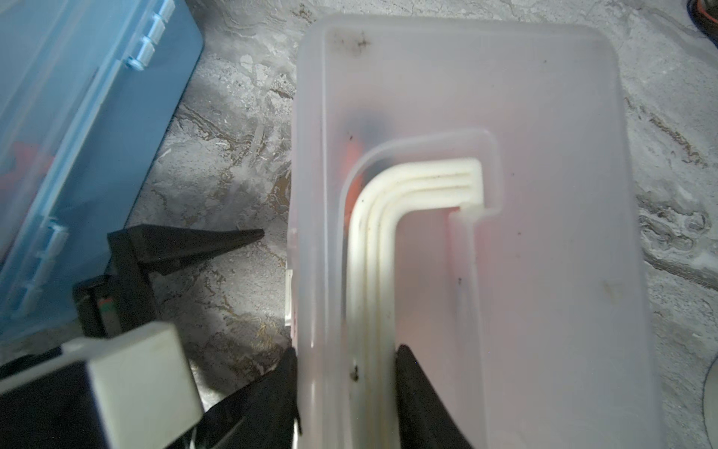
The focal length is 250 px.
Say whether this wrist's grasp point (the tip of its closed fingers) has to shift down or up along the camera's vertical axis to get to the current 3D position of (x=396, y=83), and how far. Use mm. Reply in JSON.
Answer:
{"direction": "up", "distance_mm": 98}

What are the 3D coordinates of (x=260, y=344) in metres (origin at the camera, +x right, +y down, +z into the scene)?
(-0.072, 0.094, 0.204)

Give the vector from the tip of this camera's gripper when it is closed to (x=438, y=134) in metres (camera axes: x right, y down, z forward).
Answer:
(0.033, -0.081, 0.001)

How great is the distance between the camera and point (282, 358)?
87 millimetres

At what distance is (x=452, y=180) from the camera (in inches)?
3.26

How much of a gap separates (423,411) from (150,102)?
0.248m

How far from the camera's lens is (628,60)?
270 millimetres

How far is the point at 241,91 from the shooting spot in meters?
0.230

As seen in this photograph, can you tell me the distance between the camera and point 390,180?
8.4 centimetres

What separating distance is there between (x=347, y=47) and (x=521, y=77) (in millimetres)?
70

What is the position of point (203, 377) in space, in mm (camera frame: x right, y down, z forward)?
(-113, 115, 197)

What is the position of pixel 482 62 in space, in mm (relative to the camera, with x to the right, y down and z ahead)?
(51, -56, 96)

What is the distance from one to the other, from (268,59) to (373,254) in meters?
0.232

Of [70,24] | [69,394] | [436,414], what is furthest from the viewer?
[70,24]

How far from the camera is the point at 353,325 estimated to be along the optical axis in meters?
0.079

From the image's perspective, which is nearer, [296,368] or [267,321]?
[296,368]

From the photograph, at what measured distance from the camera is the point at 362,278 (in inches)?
3.19

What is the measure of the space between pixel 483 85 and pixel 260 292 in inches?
7.78

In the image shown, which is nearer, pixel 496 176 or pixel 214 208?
pixel 496 176

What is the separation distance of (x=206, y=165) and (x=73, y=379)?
0.166 m

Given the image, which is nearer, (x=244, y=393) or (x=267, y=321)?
(x=244, y=393)

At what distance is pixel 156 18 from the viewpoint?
0.166 meters

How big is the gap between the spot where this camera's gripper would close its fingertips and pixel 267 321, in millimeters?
133

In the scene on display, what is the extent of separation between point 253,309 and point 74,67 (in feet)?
0.604

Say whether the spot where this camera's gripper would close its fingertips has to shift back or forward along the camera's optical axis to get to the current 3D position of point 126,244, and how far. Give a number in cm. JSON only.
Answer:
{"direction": "forward", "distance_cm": 4.4}

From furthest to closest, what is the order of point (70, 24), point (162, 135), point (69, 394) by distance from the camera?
point (162, 135) > point (70, 24) > point (69, 394)

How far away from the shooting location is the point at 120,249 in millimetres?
139
